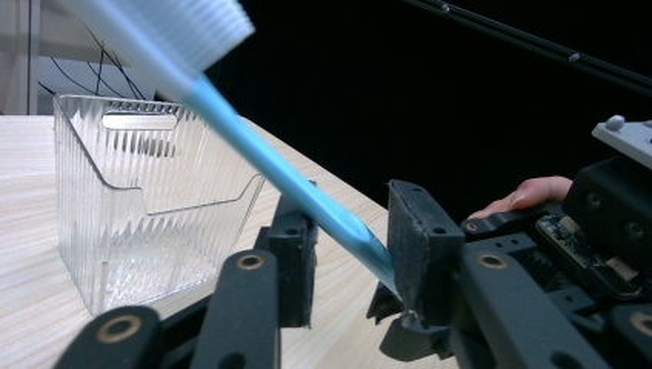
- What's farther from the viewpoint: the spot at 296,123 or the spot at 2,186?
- The spot at 296,123
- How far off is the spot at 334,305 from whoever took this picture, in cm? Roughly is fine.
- Around 30 centimeters
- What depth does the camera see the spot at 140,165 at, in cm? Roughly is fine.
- Around 26 centimeters
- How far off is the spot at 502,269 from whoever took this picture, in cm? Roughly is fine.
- Around 7 centimeters
